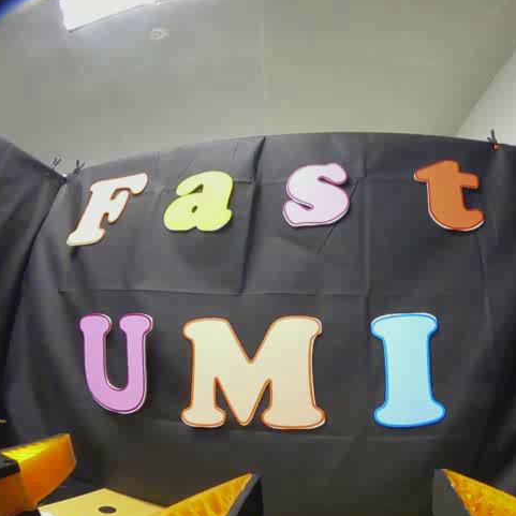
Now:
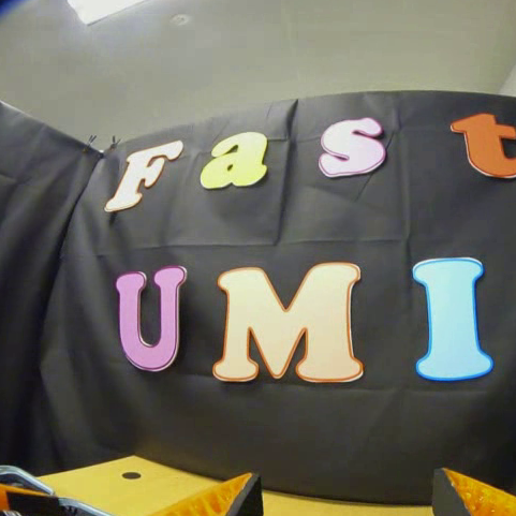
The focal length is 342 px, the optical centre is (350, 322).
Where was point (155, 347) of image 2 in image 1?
[122, 390]
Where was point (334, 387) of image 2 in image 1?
[297, 434]
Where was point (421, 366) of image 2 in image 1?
[378, 414]
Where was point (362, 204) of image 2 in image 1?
[324, 256]
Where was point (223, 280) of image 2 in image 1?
[188, 329]
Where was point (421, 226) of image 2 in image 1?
[380, 281]
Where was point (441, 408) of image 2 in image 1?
[397, 451]
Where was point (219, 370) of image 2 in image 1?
[187, 416]
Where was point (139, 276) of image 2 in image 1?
[104, 319]
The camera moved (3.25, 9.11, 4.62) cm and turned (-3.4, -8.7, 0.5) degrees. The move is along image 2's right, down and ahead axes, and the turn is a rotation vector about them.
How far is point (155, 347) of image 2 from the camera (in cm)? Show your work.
In image 1: (122, 390)
Lens distortion: too large to triangulate
Depth ≈ 79.7 cm
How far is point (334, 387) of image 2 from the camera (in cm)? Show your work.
In image 1: (297, 434)
Lens distortion: too large to triangulate
Depth ≈ 73.9 cm
